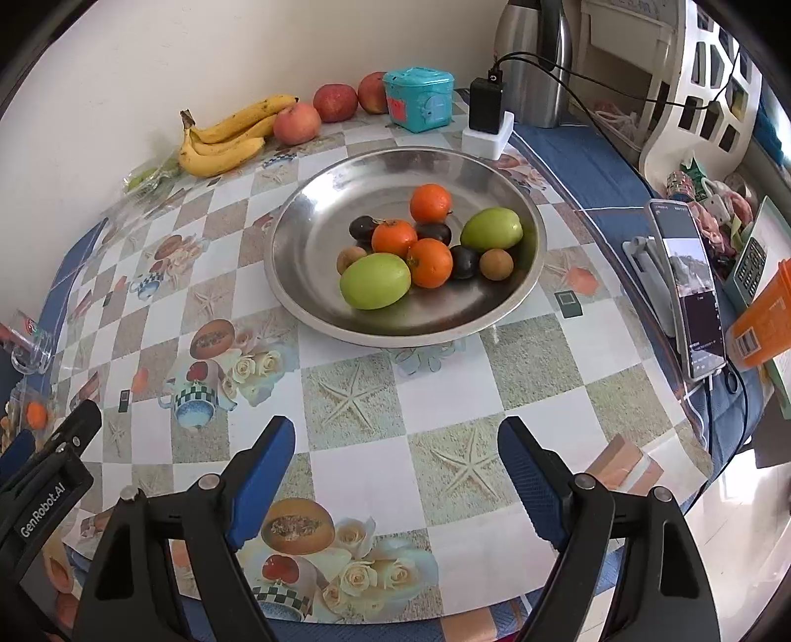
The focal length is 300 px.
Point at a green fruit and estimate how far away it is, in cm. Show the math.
Position in the image: (374, 282)
Edges: (342, 294), (408, 268)
Size in the image = √((408 − 342)² + (294 − 268)²) = 71 px
True size ≈ 5.1 cm
Distance from the camera = focal length × true size / size in the image = 300 × 5.1 / 71 = 21.5 cm
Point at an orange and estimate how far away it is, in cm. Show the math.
Position in the image: (429, 259)
Edges: (423, 238), (437, 287)
Size in the image = √((437 − 423)² + (287 − 238)²) = 51 px
True size ≈ 3.8 cm
Distance from the camera = focal length × true size / size in the image = 300 × 3.8 / 51 = 22.4 cm
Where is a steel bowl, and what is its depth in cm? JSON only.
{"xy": [374, 183], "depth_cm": 29.6}
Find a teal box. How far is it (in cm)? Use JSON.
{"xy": [418, 92], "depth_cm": 29.3}
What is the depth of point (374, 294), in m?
0.208
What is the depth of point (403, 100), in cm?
31.2
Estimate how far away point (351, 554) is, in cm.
15.3
